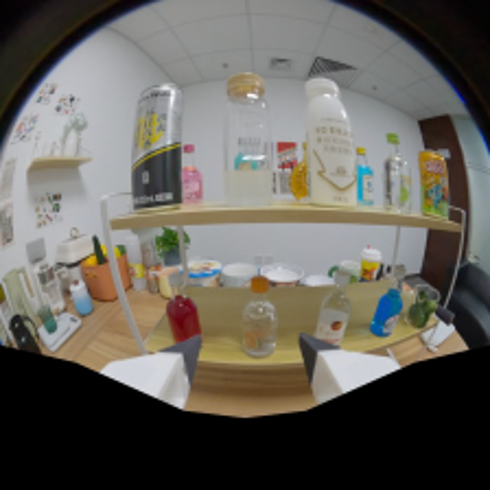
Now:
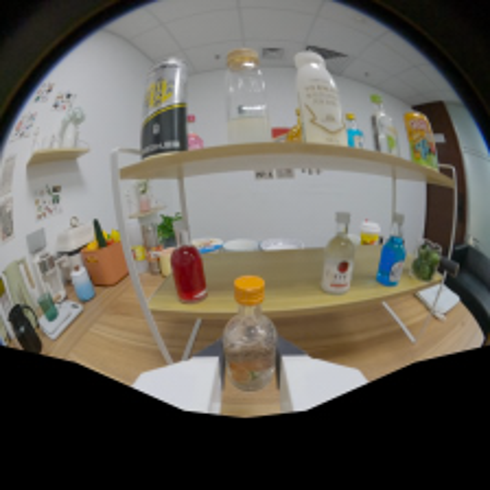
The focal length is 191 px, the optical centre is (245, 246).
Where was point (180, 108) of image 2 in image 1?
[173, 150]
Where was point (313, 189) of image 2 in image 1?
hidden
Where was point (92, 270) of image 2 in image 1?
[91, 284]
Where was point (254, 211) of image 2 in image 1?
[256, 226]
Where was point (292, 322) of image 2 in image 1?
hidden
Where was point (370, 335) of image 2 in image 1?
hidden
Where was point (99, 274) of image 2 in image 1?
[98, 289]
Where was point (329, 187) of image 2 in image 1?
hidden
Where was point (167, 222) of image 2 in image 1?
[168, 234]
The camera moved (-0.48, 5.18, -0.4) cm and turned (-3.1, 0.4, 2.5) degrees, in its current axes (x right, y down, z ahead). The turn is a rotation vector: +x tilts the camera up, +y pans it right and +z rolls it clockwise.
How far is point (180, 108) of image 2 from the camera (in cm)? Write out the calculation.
Match in image 1: (173, 150)
Lens distortion: too large to triangulate
Estimated depth ~ 15.8 cm
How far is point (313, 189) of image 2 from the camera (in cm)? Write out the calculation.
Match in image 1: hidden, so can't triangulate
Estimated depth ~ 189.0 cm
